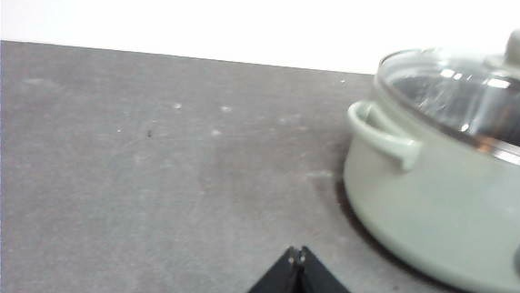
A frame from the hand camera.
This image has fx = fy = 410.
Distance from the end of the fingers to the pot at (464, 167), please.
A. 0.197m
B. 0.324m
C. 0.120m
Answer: A
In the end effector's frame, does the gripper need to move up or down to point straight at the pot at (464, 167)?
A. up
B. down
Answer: B
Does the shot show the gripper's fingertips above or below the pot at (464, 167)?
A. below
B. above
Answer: A
